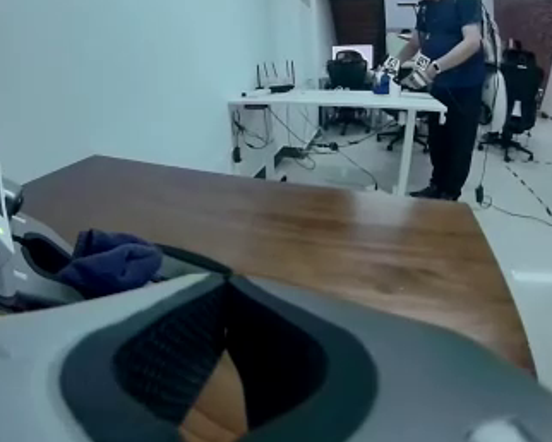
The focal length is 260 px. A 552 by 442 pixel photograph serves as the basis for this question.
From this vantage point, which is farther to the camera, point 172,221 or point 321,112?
point 321,112

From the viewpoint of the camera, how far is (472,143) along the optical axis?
1285mm

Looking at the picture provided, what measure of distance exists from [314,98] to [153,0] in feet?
3.203

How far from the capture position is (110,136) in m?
0.746

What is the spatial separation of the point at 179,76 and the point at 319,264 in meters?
1.050

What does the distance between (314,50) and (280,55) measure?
0.656 meters

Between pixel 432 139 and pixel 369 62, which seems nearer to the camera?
pixel 432 139

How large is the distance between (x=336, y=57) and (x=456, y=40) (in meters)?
1.947

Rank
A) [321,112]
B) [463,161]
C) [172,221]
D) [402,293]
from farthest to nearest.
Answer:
[321,112], [463,161], [172,221], [402,293]

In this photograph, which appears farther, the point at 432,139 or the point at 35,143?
the point at 432,139

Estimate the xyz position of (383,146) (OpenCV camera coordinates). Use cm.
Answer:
(115.9, -74.1, 265.4)

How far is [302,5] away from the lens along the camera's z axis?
179.9 cm

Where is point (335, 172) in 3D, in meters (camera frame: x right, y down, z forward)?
(0.501, -0.393, 2.169)

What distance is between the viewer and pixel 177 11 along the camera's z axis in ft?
2.733

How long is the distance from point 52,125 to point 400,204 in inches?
34.71

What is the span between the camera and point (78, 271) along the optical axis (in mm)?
176

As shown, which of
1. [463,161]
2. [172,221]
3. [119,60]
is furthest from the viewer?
[463,161]

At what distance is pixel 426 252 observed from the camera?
341mm

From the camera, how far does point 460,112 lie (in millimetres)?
1203

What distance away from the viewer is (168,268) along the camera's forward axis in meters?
0.257

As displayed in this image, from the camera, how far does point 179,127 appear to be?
106.5 centimetres

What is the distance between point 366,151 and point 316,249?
2.449 meters

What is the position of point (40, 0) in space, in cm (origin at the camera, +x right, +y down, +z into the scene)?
(-63.7, -56.5, 35.5)
